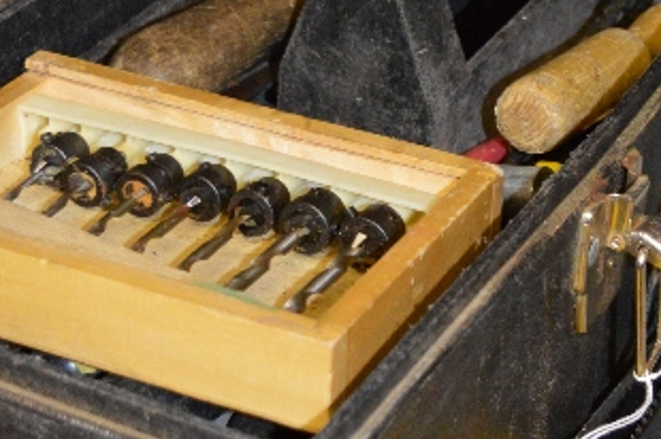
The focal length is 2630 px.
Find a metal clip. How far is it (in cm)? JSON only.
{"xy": [645, 252], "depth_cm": 98.3}
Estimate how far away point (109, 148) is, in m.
0.983
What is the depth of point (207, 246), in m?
0.971
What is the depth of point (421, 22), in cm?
104.3
